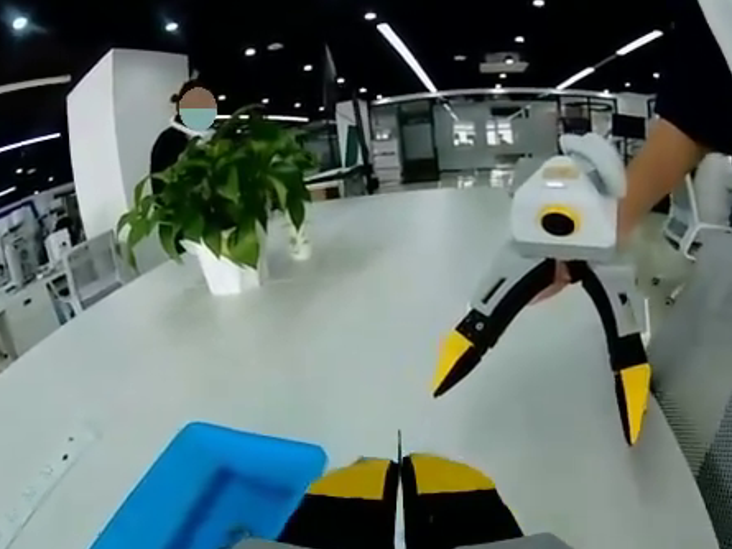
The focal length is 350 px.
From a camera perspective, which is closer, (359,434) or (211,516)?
(211,516)

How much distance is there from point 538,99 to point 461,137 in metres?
1.564

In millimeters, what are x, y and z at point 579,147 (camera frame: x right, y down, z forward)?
(140, -89, 189)

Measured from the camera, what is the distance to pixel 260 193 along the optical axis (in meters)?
0.552

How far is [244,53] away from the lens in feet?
11.330

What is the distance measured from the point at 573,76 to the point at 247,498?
651.7 centimetres

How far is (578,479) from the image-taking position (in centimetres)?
17.4

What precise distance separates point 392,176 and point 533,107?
2786mm

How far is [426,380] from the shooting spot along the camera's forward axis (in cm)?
31.8

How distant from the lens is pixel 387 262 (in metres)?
0.672

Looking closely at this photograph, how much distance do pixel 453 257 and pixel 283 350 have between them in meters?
0.377

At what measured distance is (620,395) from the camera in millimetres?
160

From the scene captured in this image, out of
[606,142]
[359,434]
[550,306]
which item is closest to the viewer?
[606,142]

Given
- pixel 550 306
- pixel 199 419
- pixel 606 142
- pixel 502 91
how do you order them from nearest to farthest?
pixel 606 142
pixel 199 419
pixel 550 306
pixel 502 91

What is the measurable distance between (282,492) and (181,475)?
78 mm

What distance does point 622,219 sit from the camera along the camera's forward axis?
0.751 ft

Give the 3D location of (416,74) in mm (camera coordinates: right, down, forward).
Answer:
(756, -3277, 4948)

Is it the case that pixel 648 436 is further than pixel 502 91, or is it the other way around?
pixel 502 91

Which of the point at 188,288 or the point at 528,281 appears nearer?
the point at 528,281

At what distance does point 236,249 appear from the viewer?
0.546 m

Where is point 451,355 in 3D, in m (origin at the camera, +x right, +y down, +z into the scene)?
(0.061, 0.058, 0.239)

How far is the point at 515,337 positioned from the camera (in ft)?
1.175

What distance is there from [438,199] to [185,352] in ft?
3.615
